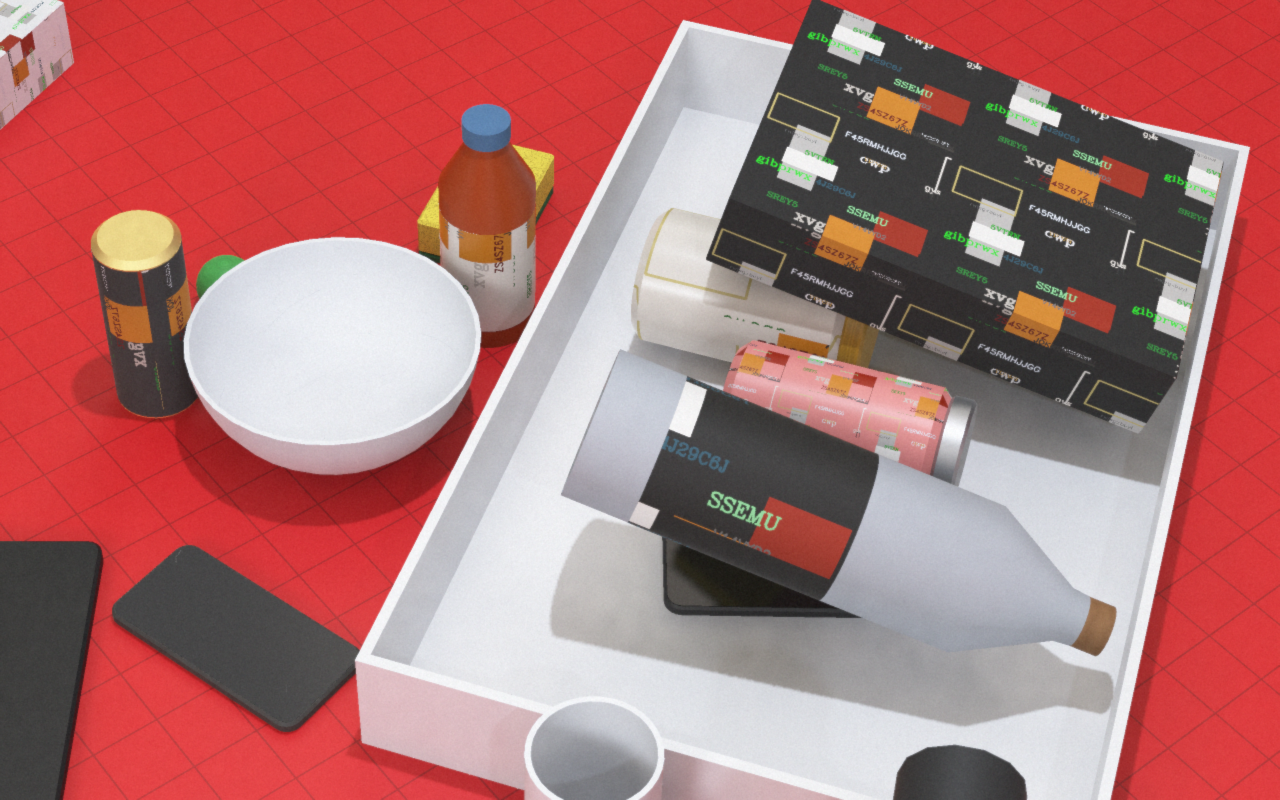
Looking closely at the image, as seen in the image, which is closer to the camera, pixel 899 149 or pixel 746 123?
pixel 899 149

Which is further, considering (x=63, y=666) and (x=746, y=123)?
(x=746, y=123)

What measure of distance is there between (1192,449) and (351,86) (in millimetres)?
656

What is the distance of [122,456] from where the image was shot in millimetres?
1443

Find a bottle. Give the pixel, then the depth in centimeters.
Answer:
[822, 516], 125.8 centimeters

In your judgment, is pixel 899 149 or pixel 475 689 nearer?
pixel 475 689

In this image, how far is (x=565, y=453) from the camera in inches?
57.26

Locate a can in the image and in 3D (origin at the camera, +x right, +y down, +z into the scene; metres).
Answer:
(145, 311), at (-0.295, -0.053, 1.394)

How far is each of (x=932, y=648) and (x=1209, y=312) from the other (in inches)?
11.45

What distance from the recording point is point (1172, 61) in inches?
69.25

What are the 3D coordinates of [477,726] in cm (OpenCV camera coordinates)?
(-8.7, 17.5, 125.5)

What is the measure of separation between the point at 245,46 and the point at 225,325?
0.344 metres

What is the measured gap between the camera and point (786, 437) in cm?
127.1

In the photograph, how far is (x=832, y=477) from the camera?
126.4 centimetres

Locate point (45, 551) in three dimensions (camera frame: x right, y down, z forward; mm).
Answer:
(-349, 89, 1372)

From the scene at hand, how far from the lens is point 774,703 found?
1.327 meters

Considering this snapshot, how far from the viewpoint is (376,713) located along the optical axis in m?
1.276

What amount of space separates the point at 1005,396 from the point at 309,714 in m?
0.497

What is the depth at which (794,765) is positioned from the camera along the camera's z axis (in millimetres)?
1298
